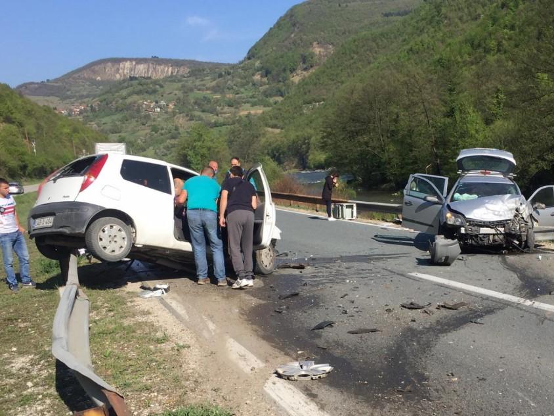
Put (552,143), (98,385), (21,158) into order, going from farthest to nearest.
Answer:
(21,158)
(552,143)
(98,385)

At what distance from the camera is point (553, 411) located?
3581 millimetres

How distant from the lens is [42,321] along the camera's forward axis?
6160mm

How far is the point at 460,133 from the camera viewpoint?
4106 cm

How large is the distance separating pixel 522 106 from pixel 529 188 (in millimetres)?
4987

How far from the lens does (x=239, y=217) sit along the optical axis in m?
7.53

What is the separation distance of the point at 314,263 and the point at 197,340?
4.70m

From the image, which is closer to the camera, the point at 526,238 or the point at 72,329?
the point at 72,329

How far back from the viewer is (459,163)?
38.8 ft

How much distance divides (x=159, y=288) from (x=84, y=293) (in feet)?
3.37

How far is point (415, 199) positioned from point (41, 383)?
911cm

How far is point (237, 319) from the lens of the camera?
6123 millimetres

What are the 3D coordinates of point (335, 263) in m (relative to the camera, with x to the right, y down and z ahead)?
(1.10, 1.04, 9.60)

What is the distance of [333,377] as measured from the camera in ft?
14.2

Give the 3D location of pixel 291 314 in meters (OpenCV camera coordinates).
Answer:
(0.18, 1.30, 6.28)

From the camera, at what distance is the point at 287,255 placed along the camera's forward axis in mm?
10897

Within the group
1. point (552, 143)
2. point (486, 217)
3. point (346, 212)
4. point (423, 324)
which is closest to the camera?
point (423, 324)

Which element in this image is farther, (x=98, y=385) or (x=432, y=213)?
(x=432, y=213)

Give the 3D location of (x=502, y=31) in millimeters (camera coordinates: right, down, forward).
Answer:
(31538, -24692, 71657)

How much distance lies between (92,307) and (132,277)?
88.8 inches

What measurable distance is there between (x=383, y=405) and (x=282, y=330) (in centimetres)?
203

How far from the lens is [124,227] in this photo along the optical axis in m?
7.34

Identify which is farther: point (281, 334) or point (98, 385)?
point (281, 334)
